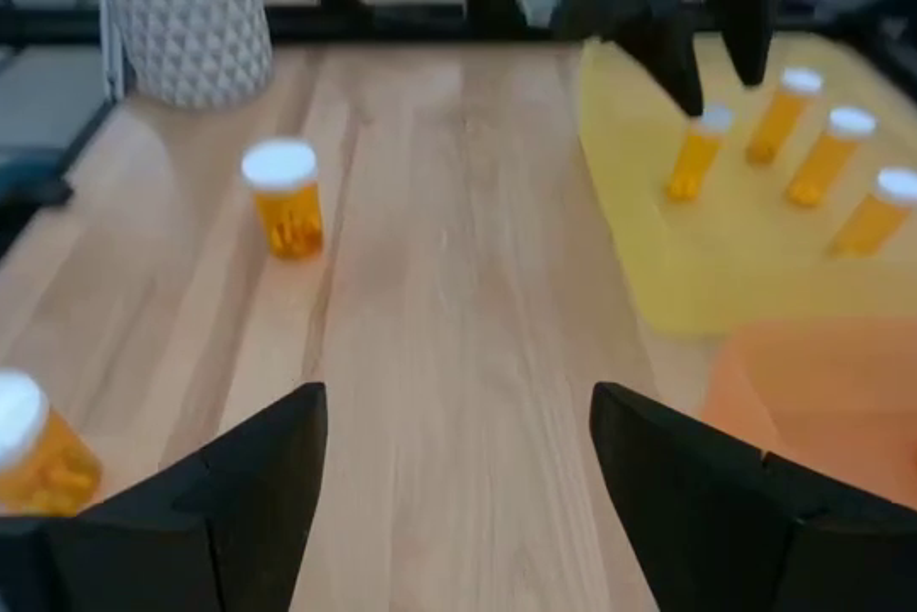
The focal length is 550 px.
Is the part of the orange bin @ (827, 391) lost if only the left half of the frame is kept?
Answer:
Yes.
To slide the orange bin @ (827, 391) away from the centre of the photo, which side of it should I push, right or left?
Answer:
Left.
